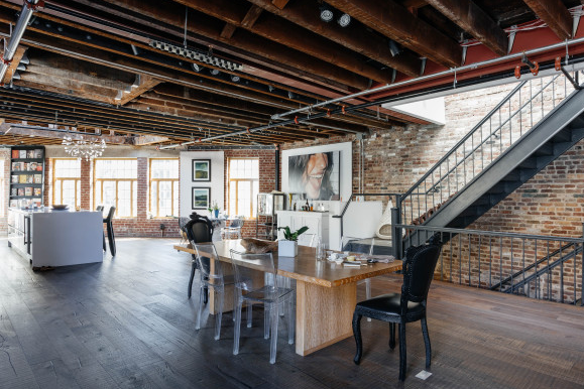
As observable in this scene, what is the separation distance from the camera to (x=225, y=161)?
12114 mm

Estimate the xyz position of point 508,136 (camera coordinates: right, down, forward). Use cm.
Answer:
(377, -101, 648)

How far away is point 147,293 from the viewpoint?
510cm

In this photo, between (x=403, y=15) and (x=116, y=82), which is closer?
(x=403, y=15)

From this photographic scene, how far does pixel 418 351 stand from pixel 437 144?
518cm

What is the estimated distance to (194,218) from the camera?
5277 mm

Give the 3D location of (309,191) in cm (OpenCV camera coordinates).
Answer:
(45, -6, 983)

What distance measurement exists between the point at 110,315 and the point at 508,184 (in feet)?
18.6

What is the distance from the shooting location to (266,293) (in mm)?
3193

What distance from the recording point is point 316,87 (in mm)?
5179

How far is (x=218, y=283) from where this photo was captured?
3783 mm

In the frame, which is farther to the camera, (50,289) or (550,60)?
(50,289)

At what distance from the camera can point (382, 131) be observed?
835cm

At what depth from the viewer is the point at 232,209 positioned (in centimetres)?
1215

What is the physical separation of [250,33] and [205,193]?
8780 millimetres

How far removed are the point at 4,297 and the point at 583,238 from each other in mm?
7118

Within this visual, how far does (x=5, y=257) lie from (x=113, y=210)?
2.30 m

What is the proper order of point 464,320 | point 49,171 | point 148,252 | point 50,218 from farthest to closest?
1. point 49,171
2. point 148,252
3. point 50,218
4. point 464,320

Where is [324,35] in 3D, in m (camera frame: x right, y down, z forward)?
(0.29, -1.43, 3.45)

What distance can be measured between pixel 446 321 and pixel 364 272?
5.12 feet

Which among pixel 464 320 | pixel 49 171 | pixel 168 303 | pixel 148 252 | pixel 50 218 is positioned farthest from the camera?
pixel 49 171

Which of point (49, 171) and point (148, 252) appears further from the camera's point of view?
point (49, 171)

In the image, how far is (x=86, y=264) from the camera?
735cm
